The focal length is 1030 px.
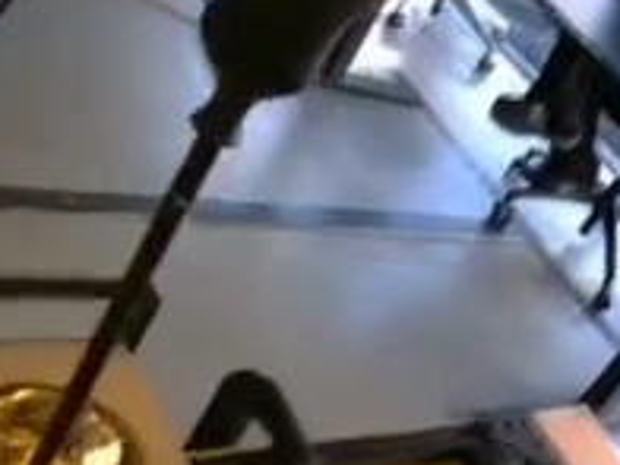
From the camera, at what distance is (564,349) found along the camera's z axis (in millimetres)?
2674

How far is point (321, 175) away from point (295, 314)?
61.8 cm

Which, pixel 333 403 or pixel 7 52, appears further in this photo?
pixel 7 52

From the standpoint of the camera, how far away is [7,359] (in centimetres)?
41.4

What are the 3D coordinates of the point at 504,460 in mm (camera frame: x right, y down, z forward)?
(139, 164, 718)

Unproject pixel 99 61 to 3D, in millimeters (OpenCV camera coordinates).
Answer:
(-483, -402, 2682)

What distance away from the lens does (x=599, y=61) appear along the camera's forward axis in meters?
2.024

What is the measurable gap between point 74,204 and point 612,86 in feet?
3.596

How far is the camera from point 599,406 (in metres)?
2.362

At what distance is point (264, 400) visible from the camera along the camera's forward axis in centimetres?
63.6

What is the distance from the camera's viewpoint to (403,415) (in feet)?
7.008

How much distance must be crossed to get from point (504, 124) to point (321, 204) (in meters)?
0.599

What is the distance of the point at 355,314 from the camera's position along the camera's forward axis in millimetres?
2344

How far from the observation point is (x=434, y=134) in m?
3.330

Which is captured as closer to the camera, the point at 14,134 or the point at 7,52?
the point at 14,134

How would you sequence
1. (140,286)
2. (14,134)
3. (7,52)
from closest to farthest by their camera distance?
(140,286), (14,134), (7,52)

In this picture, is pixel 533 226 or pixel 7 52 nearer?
pixel 7 52

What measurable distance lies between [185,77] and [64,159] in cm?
60.8

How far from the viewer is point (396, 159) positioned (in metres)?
3.057

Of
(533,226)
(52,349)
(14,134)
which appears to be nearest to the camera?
(52,349)

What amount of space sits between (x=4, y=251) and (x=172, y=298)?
306mm

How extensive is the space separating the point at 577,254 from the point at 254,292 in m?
1.302

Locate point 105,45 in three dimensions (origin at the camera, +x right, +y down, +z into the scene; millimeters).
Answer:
(-481, -453, 2757)
